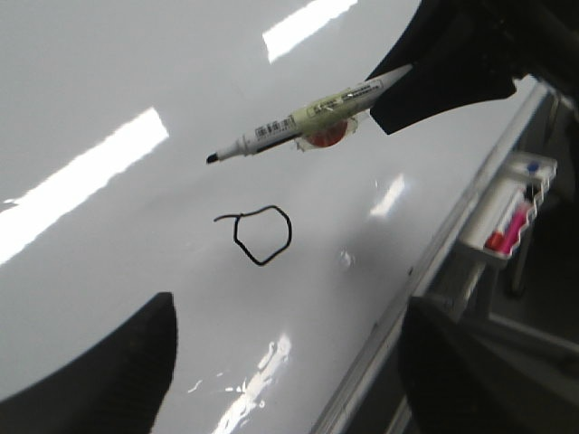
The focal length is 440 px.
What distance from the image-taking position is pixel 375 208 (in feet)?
1.293

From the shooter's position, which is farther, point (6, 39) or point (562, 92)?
point (6, 39)

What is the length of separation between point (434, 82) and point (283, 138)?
0.267 ft

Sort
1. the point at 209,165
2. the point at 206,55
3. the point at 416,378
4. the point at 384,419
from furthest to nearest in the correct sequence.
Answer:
the point at 206,55 → the point at 209,165 → the point at 384,419 → the point at 416,378

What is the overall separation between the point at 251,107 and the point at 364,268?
167 millimetres

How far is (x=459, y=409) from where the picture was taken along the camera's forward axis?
8.7 centimetres

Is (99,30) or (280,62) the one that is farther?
(280,62)

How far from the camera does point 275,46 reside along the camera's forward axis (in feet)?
1.405

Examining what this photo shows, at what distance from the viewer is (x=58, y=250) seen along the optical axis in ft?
0.903

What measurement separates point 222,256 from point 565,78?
22.7 cm

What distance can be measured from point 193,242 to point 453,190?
0.897 feet

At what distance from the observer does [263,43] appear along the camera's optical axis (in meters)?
0.423

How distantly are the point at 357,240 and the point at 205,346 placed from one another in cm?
15.2

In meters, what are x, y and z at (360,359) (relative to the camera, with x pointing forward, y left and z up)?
(0.322, -0.051, -0.115)

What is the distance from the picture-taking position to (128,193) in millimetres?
309

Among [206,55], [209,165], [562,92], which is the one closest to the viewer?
[562,92]

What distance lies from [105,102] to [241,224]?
13.4cm

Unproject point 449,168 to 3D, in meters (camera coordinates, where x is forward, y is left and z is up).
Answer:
(0.461, -0.164, 0.031)

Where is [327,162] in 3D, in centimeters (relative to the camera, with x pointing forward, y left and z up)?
(39.5, -3.3, 3.2)

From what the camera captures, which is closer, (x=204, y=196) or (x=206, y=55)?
(x=204, y=196)

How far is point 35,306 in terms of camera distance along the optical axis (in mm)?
257

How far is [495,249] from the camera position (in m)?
0.598

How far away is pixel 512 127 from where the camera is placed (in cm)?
53.4
